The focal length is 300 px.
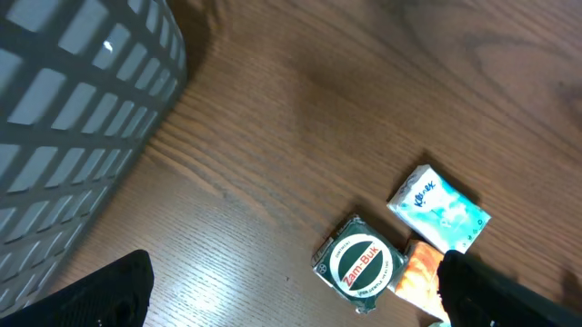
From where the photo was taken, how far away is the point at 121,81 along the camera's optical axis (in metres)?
0.186

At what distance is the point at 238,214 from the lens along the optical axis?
290mm

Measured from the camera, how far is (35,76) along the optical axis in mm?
125

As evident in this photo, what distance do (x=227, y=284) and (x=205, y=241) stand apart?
0.048 metres

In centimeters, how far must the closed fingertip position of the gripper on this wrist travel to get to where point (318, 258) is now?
18.7

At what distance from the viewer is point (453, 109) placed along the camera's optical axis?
0.968 ft

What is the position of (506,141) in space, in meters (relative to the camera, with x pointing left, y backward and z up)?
(-0.216, -0.295, 0.023)

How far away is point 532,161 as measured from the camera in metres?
0.295

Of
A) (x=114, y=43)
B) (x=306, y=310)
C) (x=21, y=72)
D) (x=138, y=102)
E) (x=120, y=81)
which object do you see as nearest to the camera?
(x=21, y=72)

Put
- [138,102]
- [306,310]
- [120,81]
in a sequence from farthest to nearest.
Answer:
1. [306,310]
2. [138,102]
3. [120,81]

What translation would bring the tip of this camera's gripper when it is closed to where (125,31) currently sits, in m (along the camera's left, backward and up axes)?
(0.092, -0.067, 0.108)

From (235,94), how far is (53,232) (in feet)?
0.616

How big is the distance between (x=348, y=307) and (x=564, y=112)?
0.294 m

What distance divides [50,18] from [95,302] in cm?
11.3

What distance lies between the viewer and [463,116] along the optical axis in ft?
0.968

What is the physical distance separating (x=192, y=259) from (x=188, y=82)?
17.5cm

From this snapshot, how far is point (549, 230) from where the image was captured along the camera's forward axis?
29.3cm

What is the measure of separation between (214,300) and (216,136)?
0.526 feet

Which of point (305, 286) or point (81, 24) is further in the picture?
point (305, 286)

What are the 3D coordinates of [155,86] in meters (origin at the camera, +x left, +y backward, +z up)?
(0.110, -0.233, 0.062)

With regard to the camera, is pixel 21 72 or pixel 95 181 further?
pixel 95 181

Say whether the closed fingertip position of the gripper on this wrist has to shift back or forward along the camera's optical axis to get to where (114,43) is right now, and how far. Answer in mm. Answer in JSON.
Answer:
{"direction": "forward", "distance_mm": 64}

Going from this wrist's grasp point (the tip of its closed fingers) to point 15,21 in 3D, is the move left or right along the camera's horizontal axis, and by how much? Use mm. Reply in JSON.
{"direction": "left", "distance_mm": 98}

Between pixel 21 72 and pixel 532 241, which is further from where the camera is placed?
pixel 532 241

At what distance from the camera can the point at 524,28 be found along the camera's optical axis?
0.298 m

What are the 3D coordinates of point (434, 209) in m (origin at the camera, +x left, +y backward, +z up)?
(-0.126, -0.263, -0.040)

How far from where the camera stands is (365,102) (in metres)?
0.294
